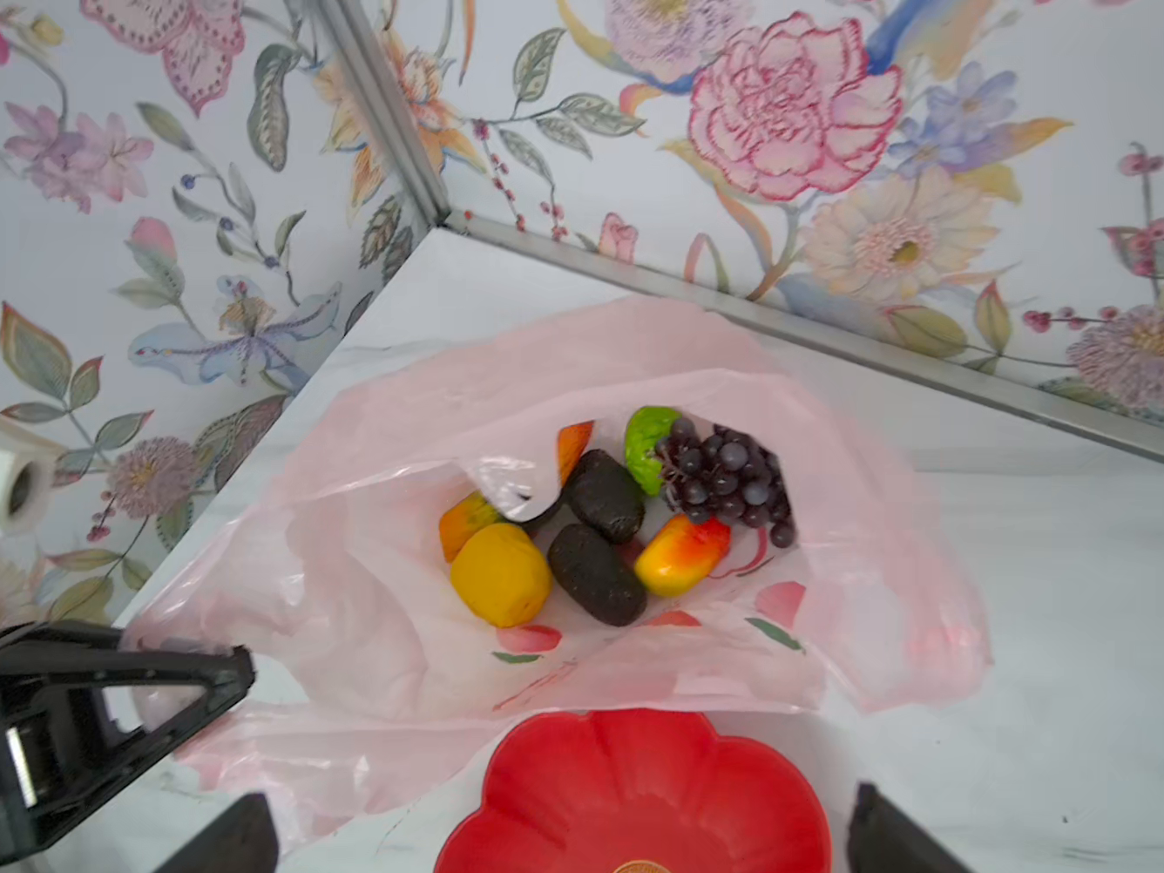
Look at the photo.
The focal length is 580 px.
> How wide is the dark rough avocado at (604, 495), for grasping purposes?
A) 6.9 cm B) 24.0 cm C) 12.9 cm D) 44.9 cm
A
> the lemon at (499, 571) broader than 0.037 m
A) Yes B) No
A
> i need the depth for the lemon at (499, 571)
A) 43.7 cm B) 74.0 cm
A
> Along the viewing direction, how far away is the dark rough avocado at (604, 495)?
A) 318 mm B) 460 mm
B
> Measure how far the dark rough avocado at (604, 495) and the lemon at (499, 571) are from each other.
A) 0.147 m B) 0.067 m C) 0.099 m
C
